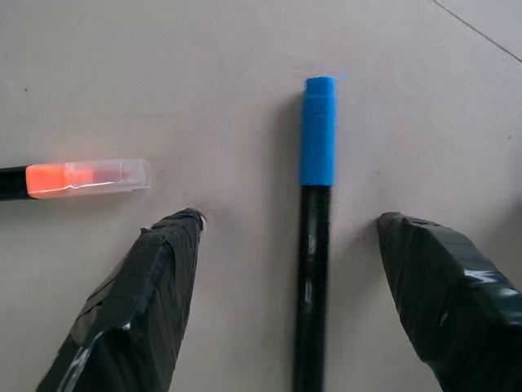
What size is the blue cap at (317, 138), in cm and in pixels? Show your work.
Actual size ≈ 3.3 cm
Edges: (316, 184), (320, 76)
Size in pixels = √((320 - 316)² + (184 - 76)²) = 108 px
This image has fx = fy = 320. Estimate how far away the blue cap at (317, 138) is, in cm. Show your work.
Depth = focal length × actual size / size in pixels = 320 × 3.3 / 108 = 9.8 cm
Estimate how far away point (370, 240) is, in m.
0.099
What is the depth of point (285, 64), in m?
0.101
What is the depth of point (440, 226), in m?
0.080
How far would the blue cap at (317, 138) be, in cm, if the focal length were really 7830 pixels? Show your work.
Depth = focal length × actual size / size in pixels = 7830 × 3.3 / 108 = 239.2 cm
